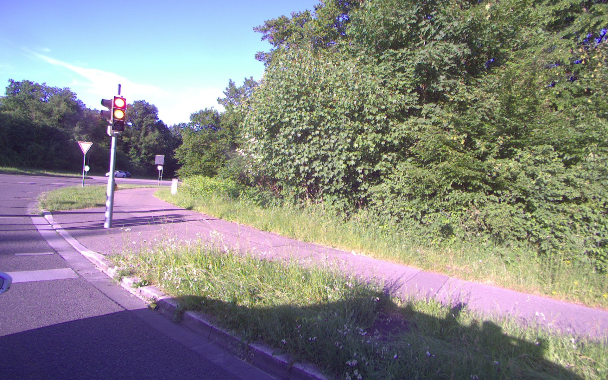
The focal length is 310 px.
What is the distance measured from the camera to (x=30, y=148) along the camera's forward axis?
177 ft

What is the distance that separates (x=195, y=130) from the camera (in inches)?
1141

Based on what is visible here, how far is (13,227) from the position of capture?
708 centimetres

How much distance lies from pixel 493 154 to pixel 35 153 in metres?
70.5

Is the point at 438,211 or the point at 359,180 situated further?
the point at 359,180

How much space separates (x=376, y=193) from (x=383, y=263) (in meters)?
2.66

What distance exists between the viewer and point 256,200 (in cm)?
1200

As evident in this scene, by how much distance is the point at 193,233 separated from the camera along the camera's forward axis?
823 centimetres

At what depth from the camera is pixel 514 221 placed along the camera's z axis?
707 cm

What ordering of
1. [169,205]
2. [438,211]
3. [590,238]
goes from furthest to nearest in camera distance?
[169,205] → [438,211] → [590,238]

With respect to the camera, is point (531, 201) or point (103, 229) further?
point (103, 229)

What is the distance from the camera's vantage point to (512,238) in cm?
721

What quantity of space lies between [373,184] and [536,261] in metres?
5.01

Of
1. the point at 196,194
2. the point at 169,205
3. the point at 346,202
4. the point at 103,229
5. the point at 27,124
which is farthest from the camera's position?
the point at 27,124

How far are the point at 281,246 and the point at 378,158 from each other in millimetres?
4064

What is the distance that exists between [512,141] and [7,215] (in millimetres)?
13535

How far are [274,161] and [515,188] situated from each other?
7.69m

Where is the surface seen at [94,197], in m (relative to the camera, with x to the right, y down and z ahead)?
(-9.75, -0.05, 14.46)

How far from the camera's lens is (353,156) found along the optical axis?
8.95 meters

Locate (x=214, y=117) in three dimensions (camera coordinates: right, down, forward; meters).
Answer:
(-8.41, -7.25, 29.03)

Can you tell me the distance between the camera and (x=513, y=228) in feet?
22.9

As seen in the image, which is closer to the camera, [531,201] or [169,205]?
[531,201]

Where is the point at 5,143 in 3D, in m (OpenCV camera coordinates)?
(-50.67, -8.88, 52.84)
